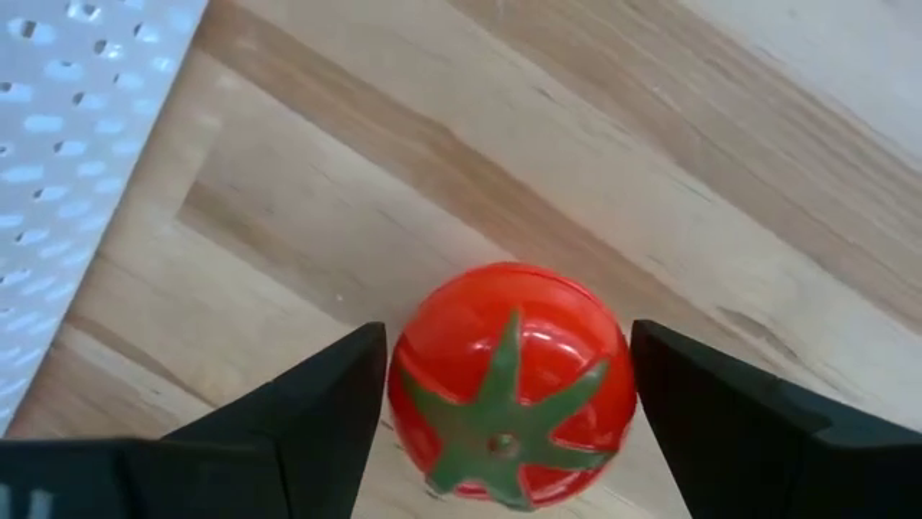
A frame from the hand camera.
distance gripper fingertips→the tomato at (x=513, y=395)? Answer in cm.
2.4
